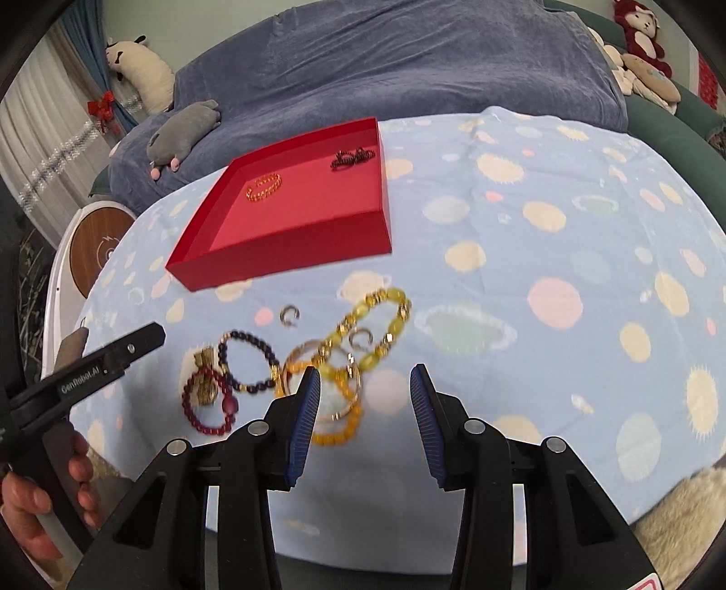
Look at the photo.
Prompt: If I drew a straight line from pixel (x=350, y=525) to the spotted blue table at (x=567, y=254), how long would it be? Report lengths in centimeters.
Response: 26.5 cm

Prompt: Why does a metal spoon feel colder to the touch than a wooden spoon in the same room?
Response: Metal conducts heat away from the skin faster than wood does.

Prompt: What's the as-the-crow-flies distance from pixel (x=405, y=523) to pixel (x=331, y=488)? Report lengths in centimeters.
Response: 5.1 cm

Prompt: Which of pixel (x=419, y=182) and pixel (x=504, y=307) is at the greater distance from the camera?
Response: Pixel (x=419, y=182)

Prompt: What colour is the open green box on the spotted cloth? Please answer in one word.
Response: Red

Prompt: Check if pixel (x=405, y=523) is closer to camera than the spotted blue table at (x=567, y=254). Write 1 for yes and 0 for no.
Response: 1

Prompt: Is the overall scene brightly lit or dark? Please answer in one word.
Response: Bright

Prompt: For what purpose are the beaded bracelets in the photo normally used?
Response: Adorning the wrist

